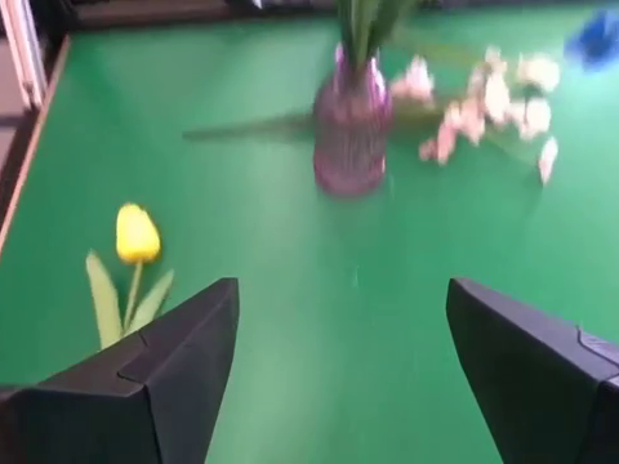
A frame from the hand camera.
(1) Left or right: where is the yellow tulip at (x=137, y=239) relative to the jaws?
Solution: left
(2) How much does the wrist need to advance for the fingertips to be even with the yellow tulip at (x=137, y=239)? In cm, please. A rough figure will do. Number only.
Solution: 21
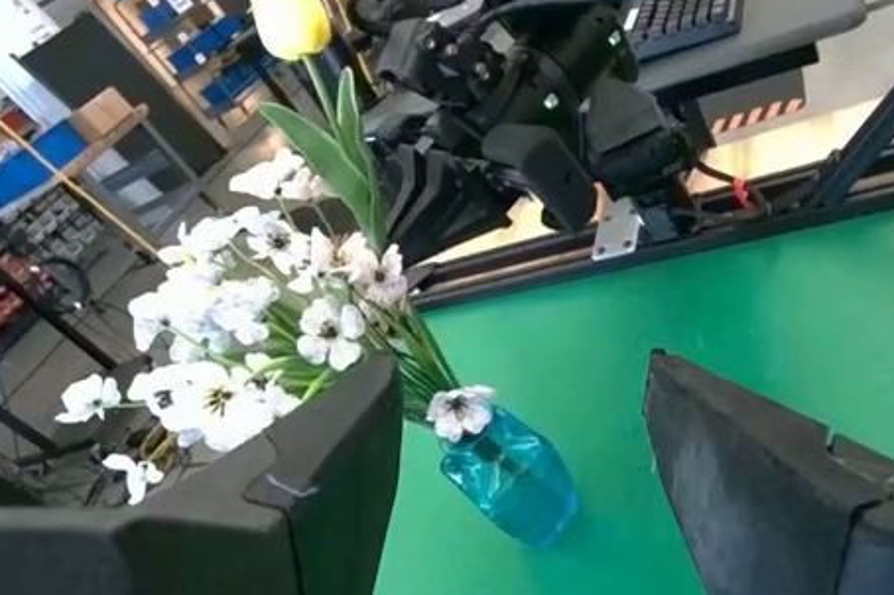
(3) Left or right: where is the yellow tulip at (x=288, y=8) relative to the jaws?
Solution: left
(4) How much does the wrist need to advance for the fingertips to be even with the yellow tulip at (x=288, y=8)? In cm, please. A rough figure will do. Number only.
Solution: 25
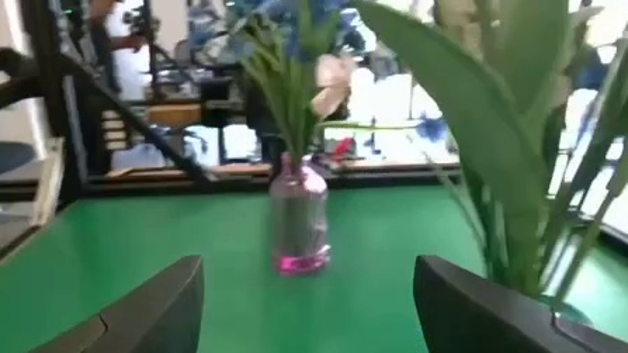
(5) How much does the wrist need to advance for the fingertips to be even with the pink vase at (x=299, y=184)? In cm, please. A rough figure will do. Number only.
Solution: 35
